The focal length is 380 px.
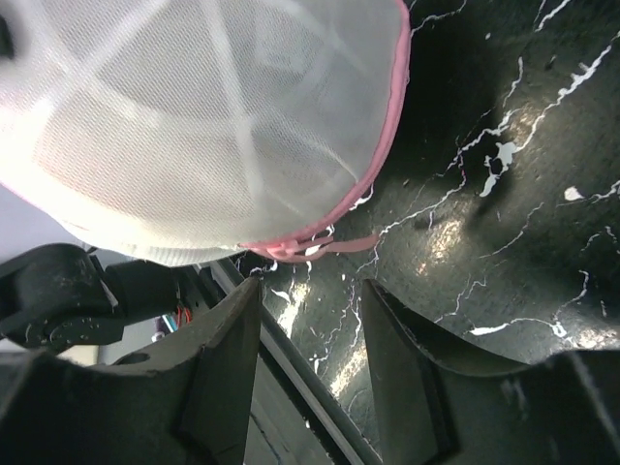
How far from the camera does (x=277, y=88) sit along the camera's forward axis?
0.111 meters

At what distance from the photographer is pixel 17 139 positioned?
0.097 m

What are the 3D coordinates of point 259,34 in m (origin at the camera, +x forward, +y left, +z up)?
(0.107, 0.016, 0.058)

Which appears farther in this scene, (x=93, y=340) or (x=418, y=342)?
(x=93, y=340)

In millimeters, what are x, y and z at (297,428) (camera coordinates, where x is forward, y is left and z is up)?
(300, 13, -153)

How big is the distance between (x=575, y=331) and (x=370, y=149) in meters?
0.115

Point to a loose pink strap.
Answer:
[334,246]

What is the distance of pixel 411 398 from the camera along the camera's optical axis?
7.4cm

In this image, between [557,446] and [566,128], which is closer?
[557,446]

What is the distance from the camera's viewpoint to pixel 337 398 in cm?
26.4

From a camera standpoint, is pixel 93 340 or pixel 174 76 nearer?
pixel 174 76

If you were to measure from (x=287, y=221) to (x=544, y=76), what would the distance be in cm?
12.0

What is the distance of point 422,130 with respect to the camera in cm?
19.0

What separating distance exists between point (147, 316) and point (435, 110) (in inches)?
12.52

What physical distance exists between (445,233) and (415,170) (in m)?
0.036

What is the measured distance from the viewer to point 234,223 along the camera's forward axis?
0.386 ft

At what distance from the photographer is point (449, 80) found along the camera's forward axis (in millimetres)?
177

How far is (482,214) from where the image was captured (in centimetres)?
17.6
